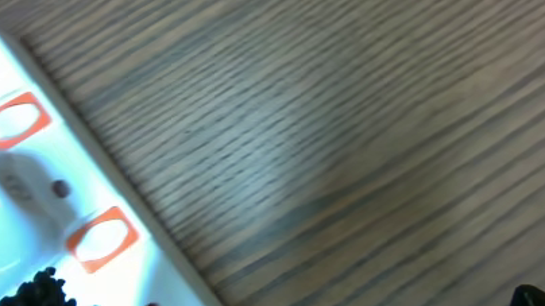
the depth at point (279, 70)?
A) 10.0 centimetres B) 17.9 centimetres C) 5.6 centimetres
B)
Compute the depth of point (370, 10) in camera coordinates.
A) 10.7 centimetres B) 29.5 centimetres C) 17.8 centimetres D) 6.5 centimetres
C)
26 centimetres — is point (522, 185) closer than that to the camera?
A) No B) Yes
B)
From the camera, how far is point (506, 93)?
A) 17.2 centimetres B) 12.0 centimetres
A)
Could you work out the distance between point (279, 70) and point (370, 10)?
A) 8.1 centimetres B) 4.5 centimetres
B)
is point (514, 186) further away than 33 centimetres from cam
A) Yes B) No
B)
